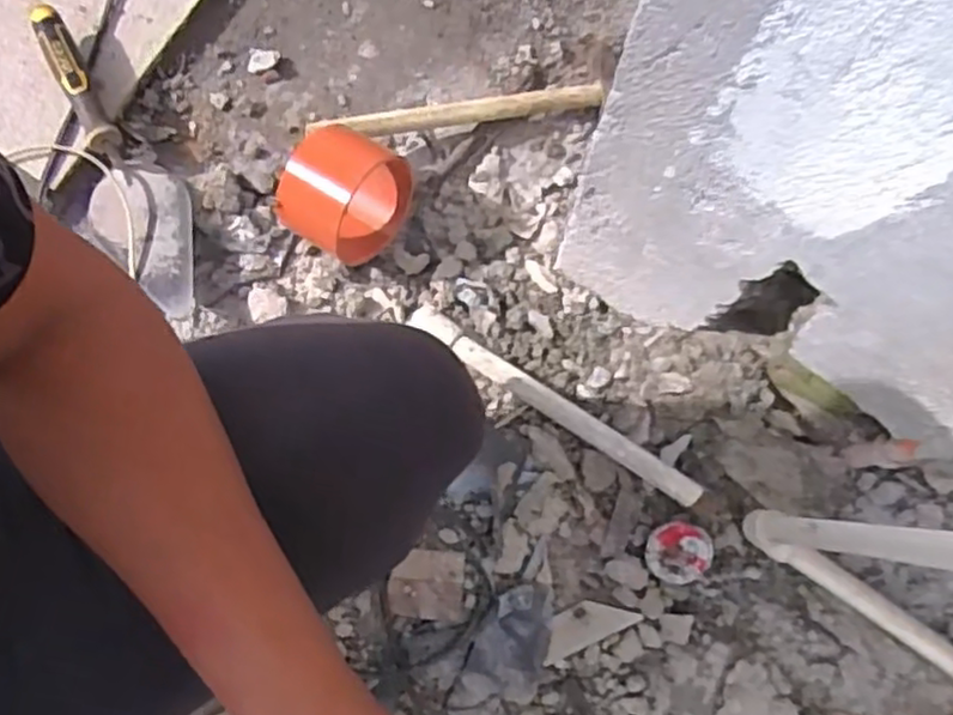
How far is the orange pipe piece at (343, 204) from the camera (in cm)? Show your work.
Endpoints: (287, 158), (400, 228)
Actual size ≈ 12.2 cm
Size in pixels = √((400 − 287)² + (228 − 158)²) = 133 px
Focal length ≈ 800 px
Distance = focal length × actual size ÷ size in pixels = 800 × 12.2 ÷ 133 = 73.4 cm
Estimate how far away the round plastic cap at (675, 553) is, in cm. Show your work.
Endpoints: (644, 553), (713, 553)
Actual size ≈ 6.1 cm
Size in pixels = 713 − 644 = 69 px
Distance = focal length × actual size ÷ size in pixels = 800 × 6.1 ÷ 69 = 70.7 cm
